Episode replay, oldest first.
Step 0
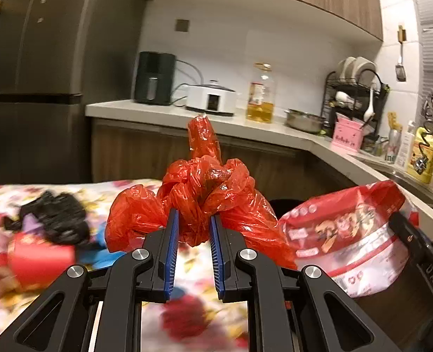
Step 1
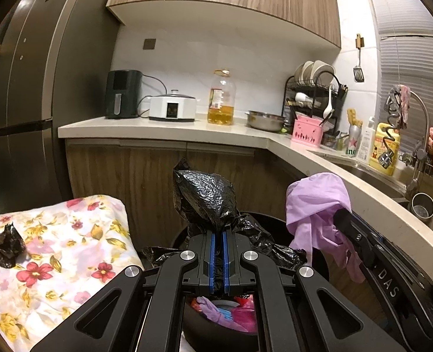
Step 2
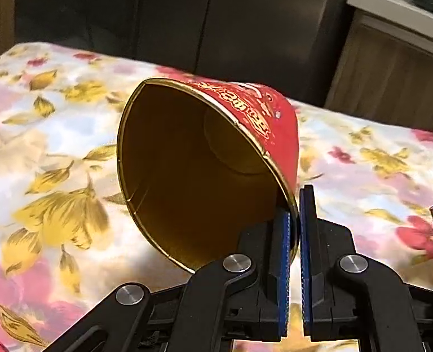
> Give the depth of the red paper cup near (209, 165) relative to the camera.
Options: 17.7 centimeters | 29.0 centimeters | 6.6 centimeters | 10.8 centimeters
17.7 centimeters
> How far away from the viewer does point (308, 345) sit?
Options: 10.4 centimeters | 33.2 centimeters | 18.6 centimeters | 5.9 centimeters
18.6 centimeters
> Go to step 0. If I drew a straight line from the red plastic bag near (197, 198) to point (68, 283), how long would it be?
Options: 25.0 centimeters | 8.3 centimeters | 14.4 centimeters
8.3 centimeters
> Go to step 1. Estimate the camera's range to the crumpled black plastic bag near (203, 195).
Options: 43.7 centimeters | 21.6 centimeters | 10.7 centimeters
10.7 centimeters
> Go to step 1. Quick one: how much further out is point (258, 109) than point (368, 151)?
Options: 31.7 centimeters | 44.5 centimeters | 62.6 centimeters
62.6 centimeters
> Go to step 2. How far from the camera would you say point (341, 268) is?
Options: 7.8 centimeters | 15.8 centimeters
7.8 centimeters
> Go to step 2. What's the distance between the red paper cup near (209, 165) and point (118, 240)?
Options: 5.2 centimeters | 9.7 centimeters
9.7 centimeters
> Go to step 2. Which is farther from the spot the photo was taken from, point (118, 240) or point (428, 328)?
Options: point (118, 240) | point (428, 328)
point (118, 240)
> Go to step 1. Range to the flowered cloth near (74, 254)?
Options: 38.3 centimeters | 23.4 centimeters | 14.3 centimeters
23.4 centimeters
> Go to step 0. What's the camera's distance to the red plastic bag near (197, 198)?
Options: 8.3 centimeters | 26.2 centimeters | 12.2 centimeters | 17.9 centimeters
12.2 centimeters
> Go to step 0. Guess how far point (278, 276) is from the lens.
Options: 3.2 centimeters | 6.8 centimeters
6.8 centimeters
